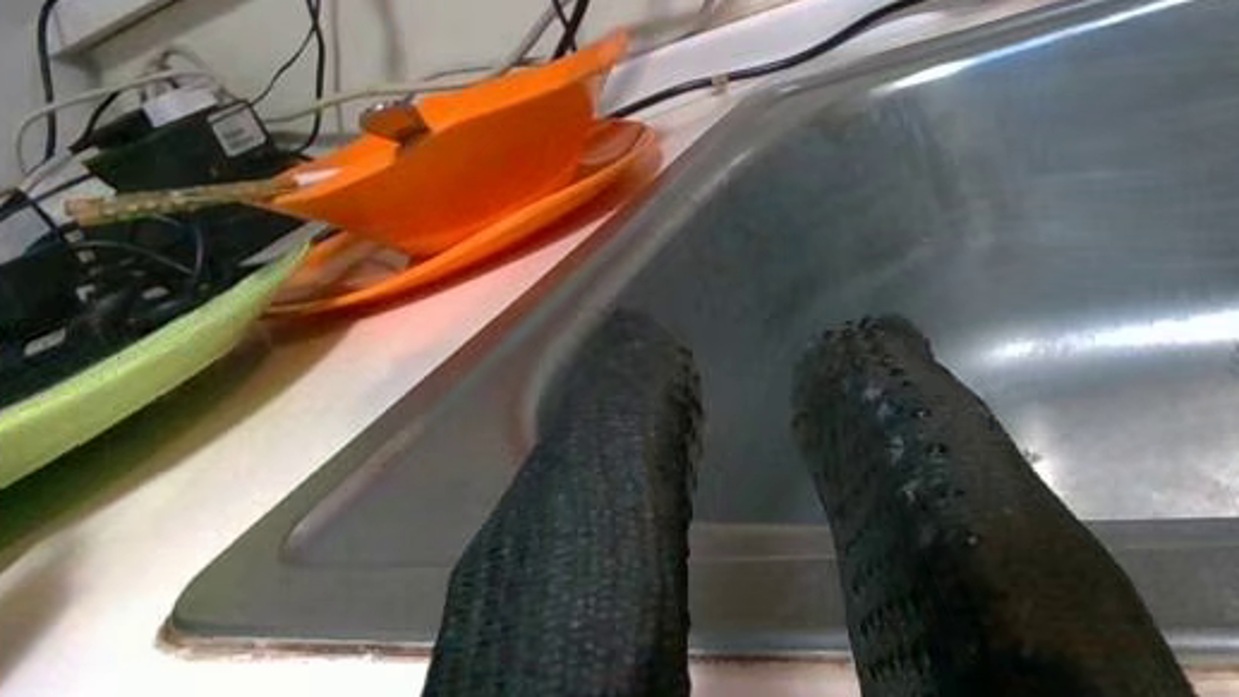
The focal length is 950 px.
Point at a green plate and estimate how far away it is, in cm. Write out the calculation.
Location: (29, 434)
Edge pixels: (104, 359), (133, 412)
Apparent size = √((133 - 104)² + (412 - 359)²) = 60 px
Physical size ≈ 2.1 cm
Depth = focal length · physical size / apparent size = 950 · 2.1 / 60 = 33.2 cm
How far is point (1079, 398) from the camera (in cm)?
44.9
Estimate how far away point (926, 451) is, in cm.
7.2
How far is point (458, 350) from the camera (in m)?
0.313
